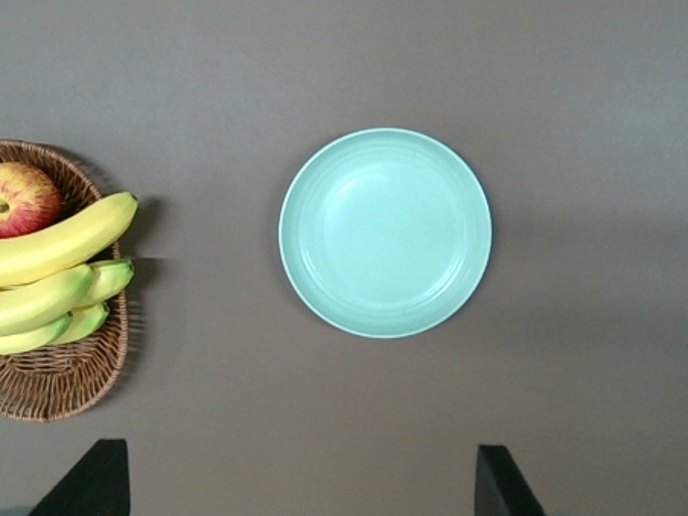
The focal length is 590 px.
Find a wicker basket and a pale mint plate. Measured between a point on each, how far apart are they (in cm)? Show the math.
Wicker basket: at (25, 379), depth ≈ 60.6 cm
Pale mint plate: at (385, 235), depth ≈ 57.2 cm
Difference across the image ≈ 39.9 cm
Depth difference = 60.6 - 57.2 = 3.4 cm
Distance = sqrt(difference across the image^2 + depth difference^2) = sqrt(39.9^2 + 3.4^2) = 40.0 cm
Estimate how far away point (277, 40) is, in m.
0.552
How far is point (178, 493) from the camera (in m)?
0.632
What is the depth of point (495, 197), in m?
0.567
